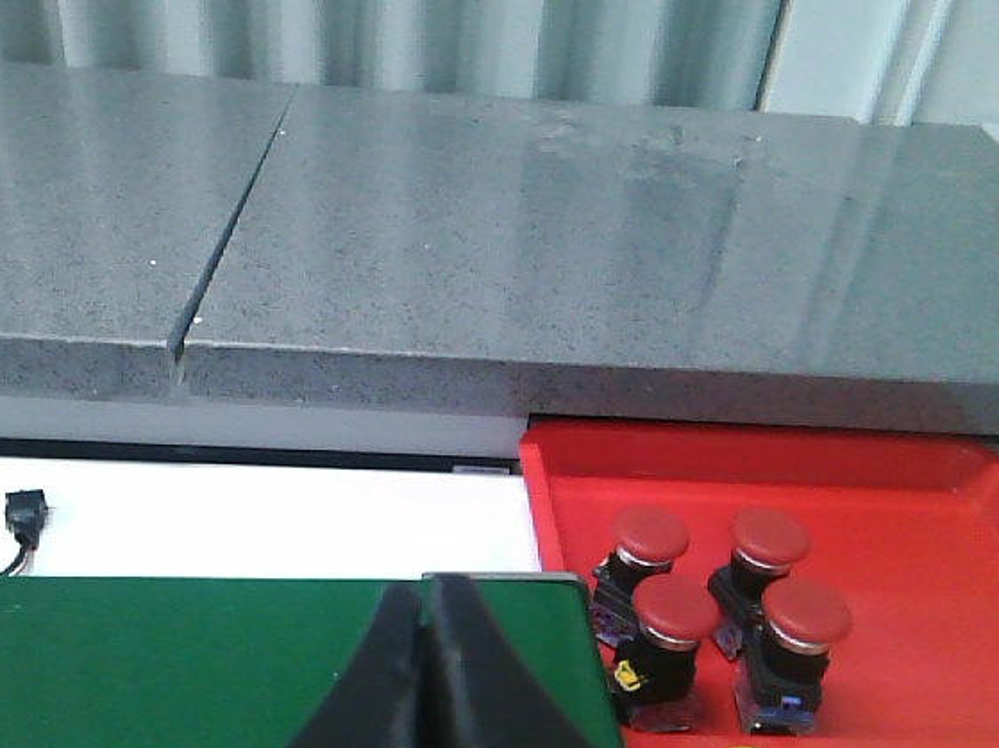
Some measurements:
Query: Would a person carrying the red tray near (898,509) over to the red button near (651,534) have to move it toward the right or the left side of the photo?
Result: left
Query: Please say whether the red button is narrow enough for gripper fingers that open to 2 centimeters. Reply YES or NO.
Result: NO
